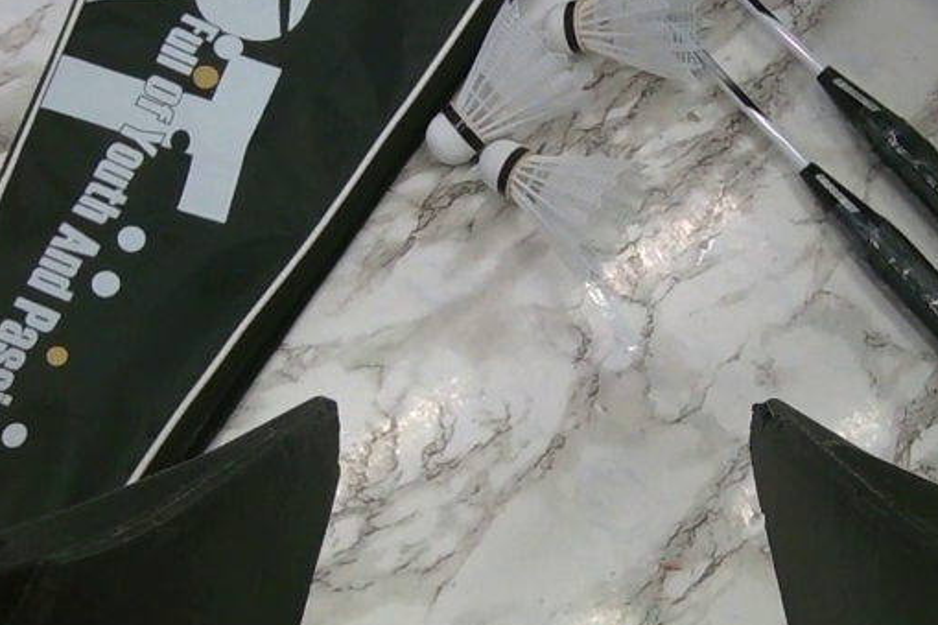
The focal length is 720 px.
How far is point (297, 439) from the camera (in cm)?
12.5
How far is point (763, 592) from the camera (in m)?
0.351
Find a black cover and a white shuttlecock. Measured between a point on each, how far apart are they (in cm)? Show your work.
Black cover: at (122, 345), depth ≈ 33.3 cm
White shuttlecock: at (520, 83), depth ≈ 33.6 cm
Offset across the image ≈ 22.2 cm
Depth offset = 33.6 - 33.3 = 0.3 cm
Straight-line distance = sqrt(offset across the image^2 + depth offset^2) = sqrt(22.2^2 + 0.3^2) = 22.2 cm
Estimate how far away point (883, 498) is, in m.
0.092
